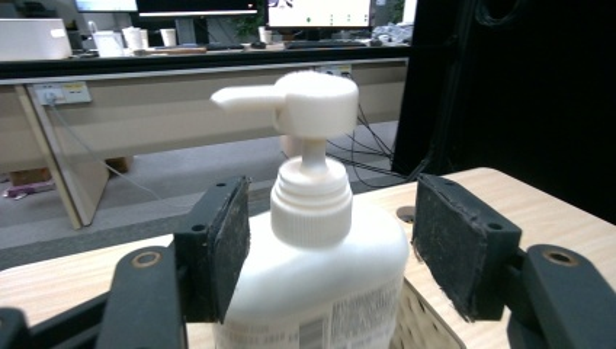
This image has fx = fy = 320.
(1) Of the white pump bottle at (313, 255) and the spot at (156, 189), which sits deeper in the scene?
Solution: The spot at (156, 189).
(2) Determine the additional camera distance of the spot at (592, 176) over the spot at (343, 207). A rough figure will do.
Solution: Approximately 86 centimetres.
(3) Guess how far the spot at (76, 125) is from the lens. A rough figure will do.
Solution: Approximately 129 centimetres.
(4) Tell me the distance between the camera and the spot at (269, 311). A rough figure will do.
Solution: Approximately 13 centimetres.
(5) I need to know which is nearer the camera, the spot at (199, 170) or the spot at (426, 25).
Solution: The spot at (426, 25).
